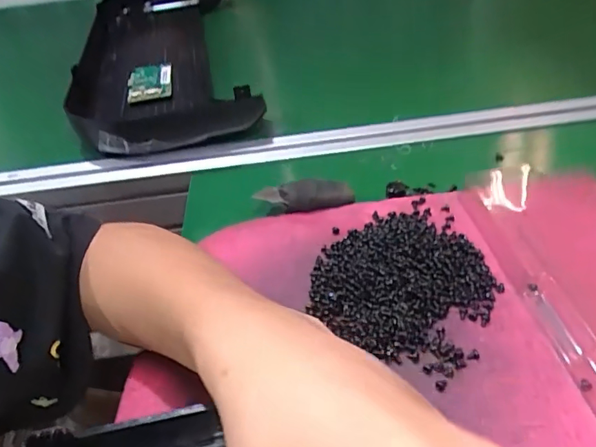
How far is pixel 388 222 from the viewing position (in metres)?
0.358

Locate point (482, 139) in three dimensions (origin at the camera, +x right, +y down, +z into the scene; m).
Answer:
(0.165, -0.075, 0.457)

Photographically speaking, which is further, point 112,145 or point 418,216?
point 112,145

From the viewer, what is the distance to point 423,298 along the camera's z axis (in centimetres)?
30.3

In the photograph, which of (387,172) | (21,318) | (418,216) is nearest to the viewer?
(21,318)

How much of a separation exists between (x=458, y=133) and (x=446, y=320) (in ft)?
0.770

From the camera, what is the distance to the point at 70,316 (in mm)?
298

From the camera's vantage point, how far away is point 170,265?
25.7 centimetres

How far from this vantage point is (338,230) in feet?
1.193

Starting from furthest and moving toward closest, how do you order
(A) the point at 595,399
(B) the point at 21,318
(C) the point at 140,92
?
1. (C) the point at 140,92
2. (B) the point at 21,318
3. (A) the point at 595,399

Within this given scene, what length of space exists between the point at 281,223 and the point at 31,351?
177mm

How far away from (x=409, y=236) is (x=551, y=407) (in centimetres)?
13.0

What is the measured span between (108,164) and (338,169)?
21.8cm

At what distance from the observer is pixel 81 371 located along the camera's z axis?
312 mm

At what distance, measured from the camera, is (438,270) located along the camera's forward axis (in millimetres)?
317

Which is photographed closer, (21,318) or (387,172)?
(21,318)

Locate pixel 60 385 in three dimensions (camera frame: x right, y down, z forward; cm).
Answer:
(-13.7, 9.4, 30.7)

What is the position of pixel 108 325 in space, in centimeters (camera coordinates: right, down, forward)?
(-10.3, 5.5, 28.8)

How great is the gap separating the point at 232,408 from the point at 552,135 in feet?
1.307

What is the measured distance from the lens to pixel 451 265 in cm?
32.1

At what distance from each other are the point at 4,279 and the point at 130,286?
6.5 centimetres

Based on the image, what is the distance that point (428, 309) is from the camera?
0.299m

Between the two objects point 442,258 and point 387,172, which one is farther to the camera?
point 387,172
